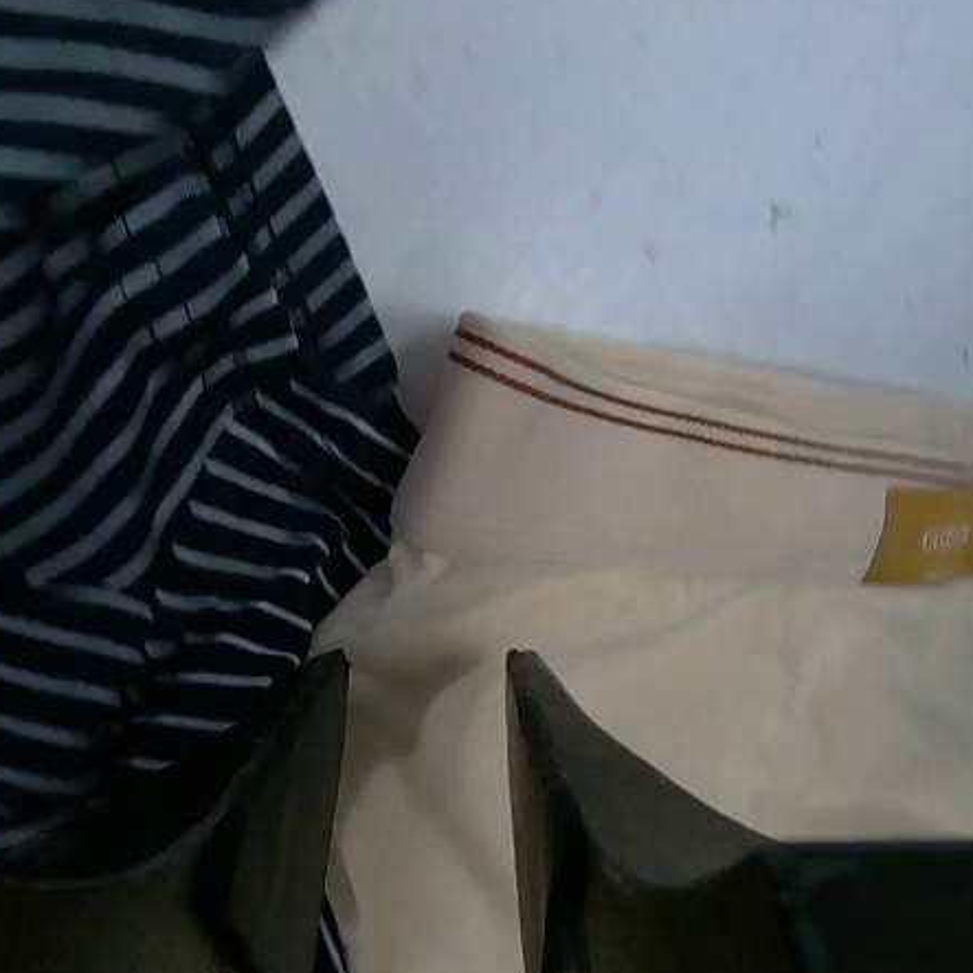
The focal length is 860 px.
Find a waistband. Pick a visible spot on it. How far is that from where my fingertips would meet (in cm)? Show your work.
Where the fingertips would meet: pixel (428, 662), depth ≈ 14.8 cm
Waistband: pixel (572, 449), depth ≈ 16.0 cm
Forward = object depth - fingertip depth = 16.0 - 14.8 = 1.2 cm
Right of the fingertips ≈ 2.6 cm
Down from the fingertips ≈ -3.8 cm
Distance = √(forward² + right² + down²) = √(1.2² + 2.6² + (-3.8)²) = 4.8 cm
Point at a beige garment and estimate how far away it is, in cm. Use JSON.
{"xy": [688, 526], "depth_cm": 17.7}
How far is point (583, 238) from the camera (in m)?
0.156
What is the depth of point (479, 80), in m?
0.142
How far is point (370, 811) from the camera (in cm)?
16.2
